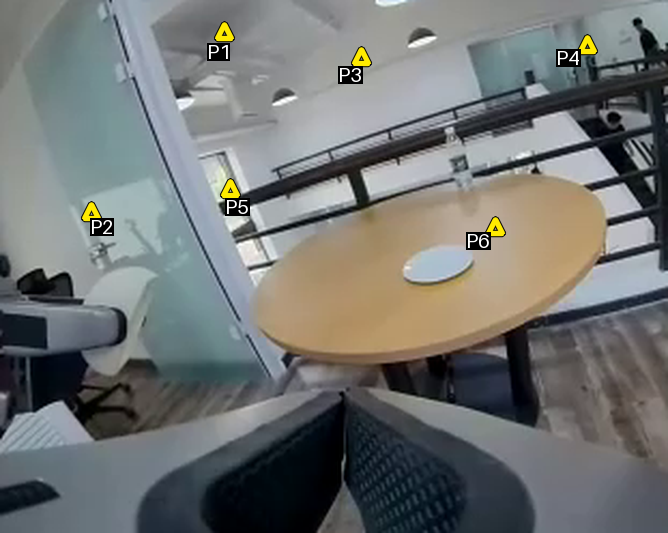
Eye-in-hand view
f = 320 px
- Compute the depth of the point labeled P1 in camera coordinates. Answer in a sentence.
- From where the picture was taken, the point labeled P1 is about 4.25 m away.
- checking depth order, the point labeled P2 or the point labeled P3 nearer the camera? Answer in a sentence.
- Depth-wise, of the point labeled P2 and the point labeled P3, the nearer is the point labeled P2.
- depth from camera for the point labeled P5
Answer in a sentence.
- The point labeled P5 sits 6.78 m from the camera.
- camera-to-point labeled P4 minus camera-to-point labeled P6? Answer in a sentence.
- The point labeled P4 is more remote from the camera than the point labeled P6 by 3.90 m.
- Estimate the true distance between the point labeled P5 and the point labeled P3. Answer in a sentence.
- As the crow flies, the point labeled P5 to the point labeled P3 is 3.91 m.
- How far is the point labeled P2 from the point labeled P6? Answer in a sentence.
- The point labeled P2 and the point labeled P6 sit about 2.00 m from each other.
